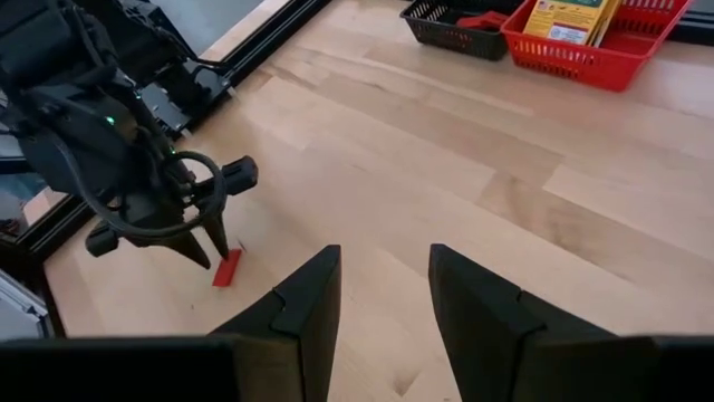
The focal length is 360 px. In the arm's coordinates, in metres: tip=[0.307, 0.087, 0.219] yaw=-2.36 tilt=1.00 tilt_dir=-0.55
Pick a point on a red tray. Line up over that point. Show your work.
Red tray: pixel (606, 66)
Where the gripper would land: (471, 375)
Gap right in the image ≈ 0.188 m
Gap up in the image ≈ 0.277 m
Image right, in the arm's axes = (cos(yaw), sin(yaw)) = (cos(-2.36), sin(-2.36)) = (-0.710, -0.704)
Image up, in the arm's axes = (-sin(yaw), cos(yaw)) = (0.704, -0.710)
Move = gap right * image right + gap up * image up = 0.188 * (-0.710, -0.704) + 0.277 * (0.704, -0.710) = (0.062, -0.329) m
Goal = tip + move = (0.307, 0.087) + (0.062, -0.329) = (0.369, -0.242) m
Length of the move = sqrt(0.062^2 + (-0.329)^2) = 0.335 m
Lined up already (within 0.02 m)? 0.335 >= 0.02, so no
